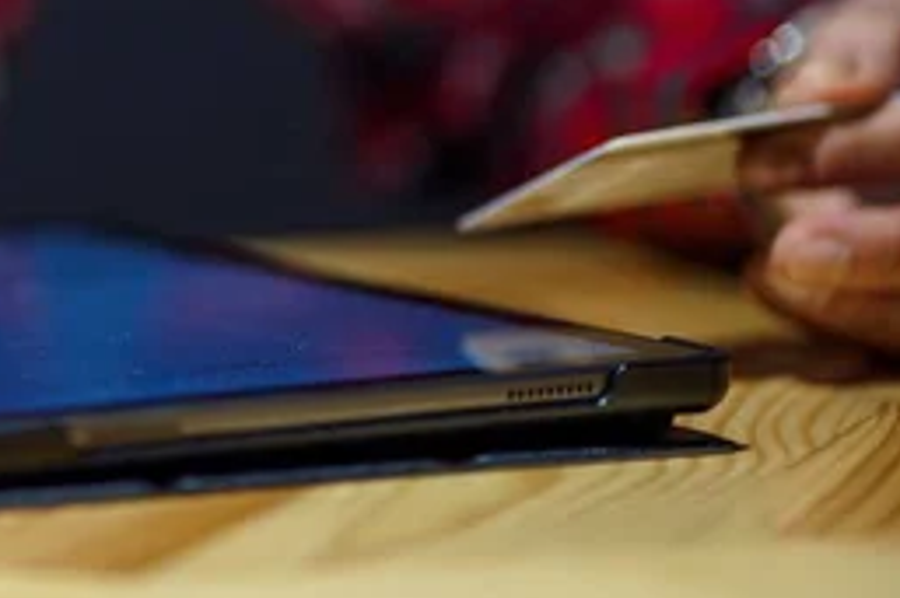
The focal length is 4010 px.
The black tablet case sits 72.1 cm from the camera.
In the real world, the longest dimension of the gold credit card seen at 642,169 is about 8.6 cm.
